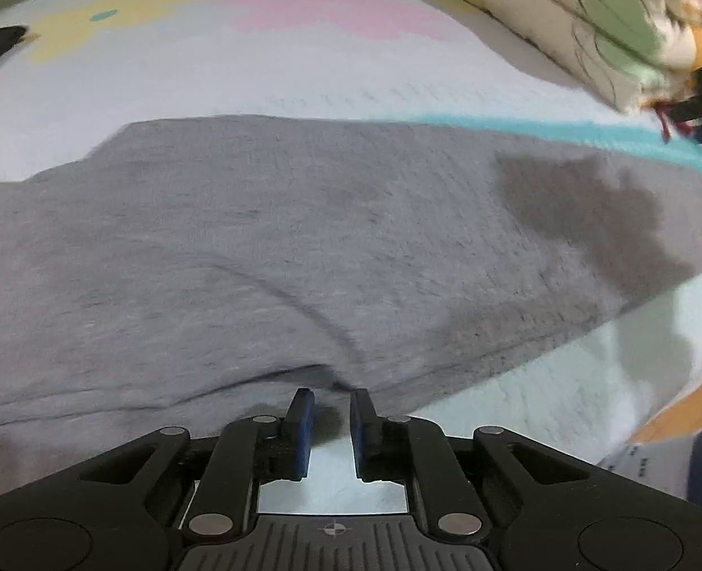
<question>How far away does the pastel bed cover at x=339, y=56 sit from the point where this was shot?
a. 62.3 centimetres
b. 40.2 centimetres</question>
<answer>b. 40.2 centimetres</answer>
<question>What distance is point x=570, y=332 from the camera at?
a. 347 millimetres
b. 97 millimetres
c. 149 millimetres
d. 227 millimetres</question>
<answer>d. 227 millimetres</answer>
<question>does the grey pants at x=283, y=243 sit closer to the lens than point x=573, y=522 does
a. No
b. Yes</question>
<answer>a. No</answer>
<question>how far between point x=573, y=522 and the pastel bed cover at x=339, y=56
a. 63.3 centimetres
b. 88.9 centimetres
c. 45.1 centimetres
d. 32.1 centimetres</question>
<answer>c. 45.1 centimetres</answer>
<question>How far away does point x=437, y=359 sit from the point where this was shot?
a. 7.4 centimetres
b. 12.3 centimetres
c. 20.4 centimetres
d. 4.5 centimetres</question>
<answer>c. 20.4 centimetres</answer>
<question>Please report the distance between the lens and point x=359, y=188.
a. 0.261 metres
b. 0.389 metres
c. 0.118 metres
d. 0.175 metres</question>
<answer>a. 0.261 metres</answer>
